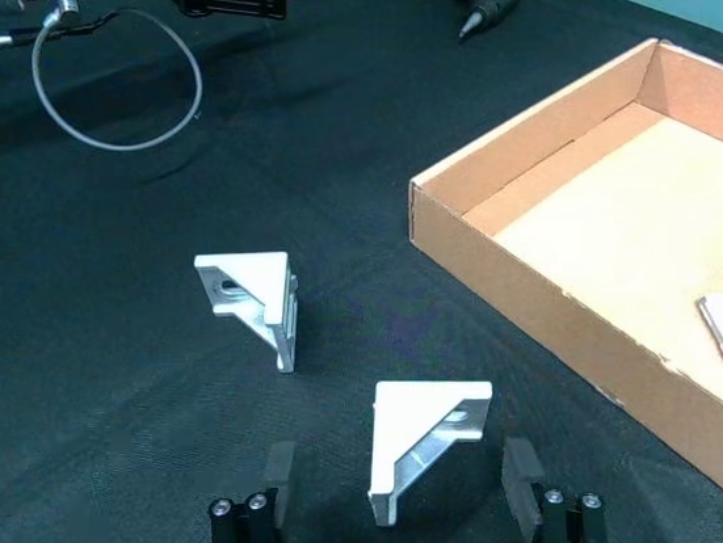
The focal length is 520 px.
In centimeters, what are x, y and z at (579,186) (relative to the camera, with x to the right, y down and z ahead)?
(12.1, -4.7, 28.8)

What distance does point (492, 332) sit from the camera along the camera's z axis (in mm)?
230

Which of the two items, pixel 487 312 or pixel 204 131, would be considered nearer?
pixel 487 312

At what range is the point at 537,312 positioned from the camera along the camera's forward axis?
0.705 ft

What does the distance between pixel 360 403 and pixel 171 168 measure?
0.196m

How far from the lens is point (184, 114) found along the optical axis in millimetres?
355

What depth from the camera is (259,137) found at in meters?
0.335

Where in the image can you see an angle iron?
[423, 441]

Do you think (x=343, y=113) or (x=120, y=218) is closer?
(x=120, y=218)

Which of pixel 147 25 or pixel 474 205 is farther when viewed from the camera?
pixel 147 25

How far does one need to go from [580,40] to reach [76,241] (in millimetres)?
383

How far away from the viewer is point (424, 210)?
242 millimetres

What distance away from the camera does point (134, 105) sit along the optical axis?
1.192 feet

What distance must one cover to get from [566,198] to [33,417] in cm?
27.7

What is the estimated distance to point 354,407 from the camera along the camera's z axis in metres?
0.210

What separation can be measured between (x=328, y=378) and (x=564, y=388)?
0.098 m

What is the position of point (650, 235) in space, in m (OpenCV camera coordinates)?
(0.147, -0.018, 0.262)

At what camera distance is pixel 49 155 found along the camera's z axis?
331 mm
